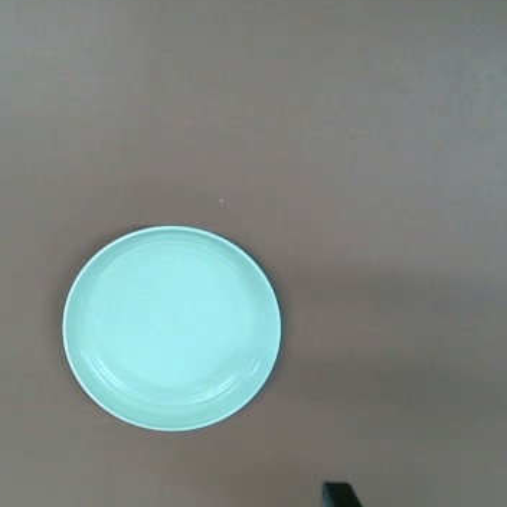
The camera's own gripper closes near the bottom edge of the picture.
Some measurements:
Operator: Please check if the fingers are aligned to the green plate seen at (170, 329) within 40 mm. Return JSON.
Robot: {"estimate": true}
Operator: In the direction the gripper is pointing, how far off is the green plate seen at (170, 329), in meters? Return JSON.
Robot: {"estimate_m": 0.368}
